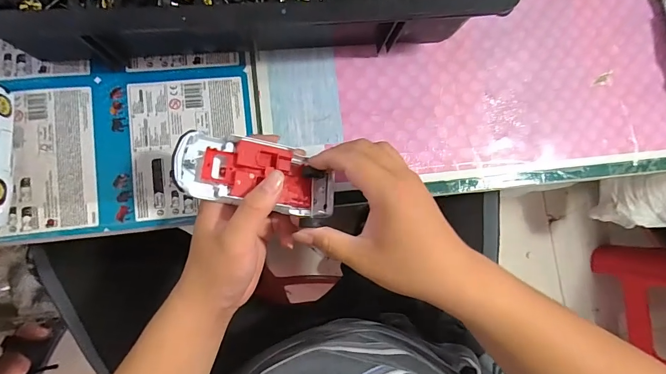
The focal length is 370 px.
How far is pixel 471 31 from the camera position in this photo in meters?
0.40

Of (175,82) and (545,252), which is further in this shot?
(545,252)

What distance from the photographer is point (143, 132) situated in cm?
35.4

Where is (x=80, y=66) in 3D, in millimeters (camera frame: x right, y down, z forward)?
(-244, -116, 353)

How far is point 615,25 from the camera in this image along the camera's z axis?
0.41 m

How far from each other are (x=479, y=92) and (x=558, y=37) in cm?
11.4

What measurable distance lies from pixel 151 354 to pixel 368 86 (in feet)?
1.01

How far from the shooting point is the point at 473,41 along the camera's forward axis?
1.295ft

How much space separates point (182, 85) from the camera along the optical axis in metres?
0.36

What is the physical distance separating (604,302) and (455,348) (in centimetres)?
94.5

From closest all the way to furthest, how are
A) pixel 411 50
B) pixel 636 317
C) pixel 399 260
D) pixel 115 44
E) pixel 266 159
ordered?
pixel 399 260, pixel 266 159, pixel 115 44, pixel 411 50, pixel 636 317

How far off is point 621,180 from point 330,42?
2.673 ft

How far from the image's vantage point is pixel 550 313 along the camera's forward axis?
0.28 metres

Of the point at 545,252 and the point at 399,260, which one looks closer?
the point at 399,260

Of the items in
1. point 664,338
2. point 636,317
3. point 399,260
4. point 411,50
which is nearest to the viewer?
point 399,260

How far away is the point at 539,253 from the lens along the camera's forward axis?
1132 millimetres

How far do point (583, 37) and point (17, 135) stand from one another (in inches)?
23.06

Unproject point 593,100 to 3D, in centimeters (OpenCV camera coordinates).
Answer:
(28.7, -9.6, 40.5)

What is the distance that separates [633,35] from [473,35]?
0.616ft

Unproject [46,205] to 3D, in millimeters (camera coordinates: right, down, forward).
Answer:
(-262, 17, 335)

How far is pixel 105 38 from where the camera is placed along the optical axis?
0.33m

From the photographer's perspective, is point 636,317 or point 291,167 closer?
point 291,167

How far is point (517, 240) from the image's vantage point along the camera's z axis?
115.1 cm
